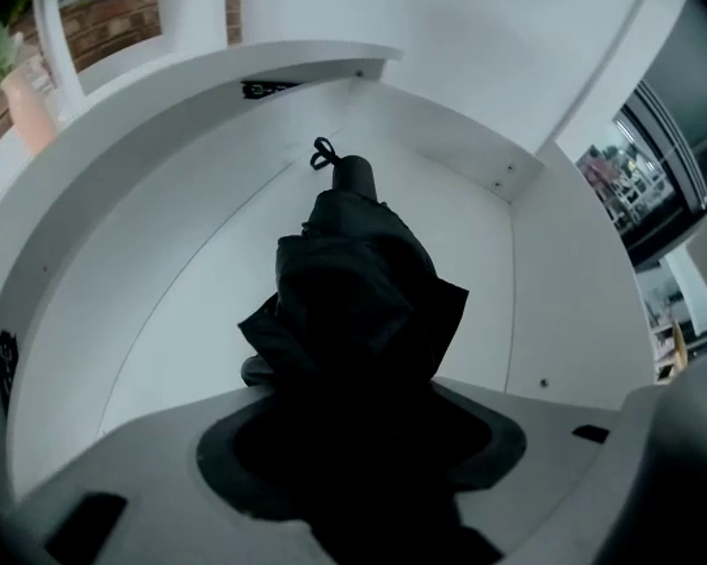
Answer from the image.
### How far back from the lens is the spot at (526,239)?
Roughly 196 millimeters.

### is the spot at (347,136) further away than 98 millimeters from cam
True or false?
true

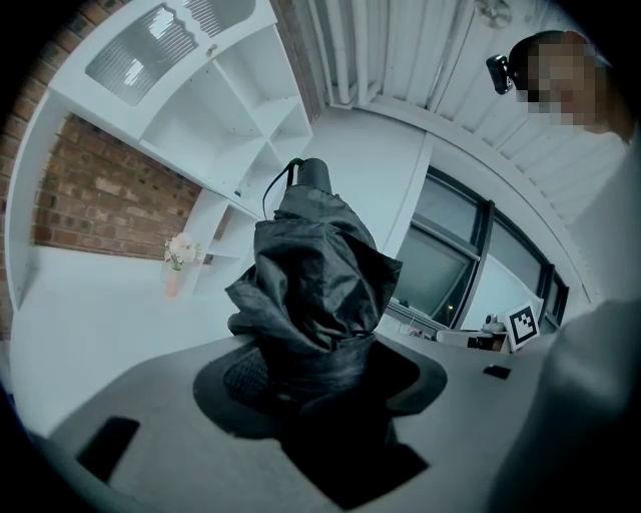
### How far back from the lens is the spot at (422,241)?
Roughly 1320 millimeters.

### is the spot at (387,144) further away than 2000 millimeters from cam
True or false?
false

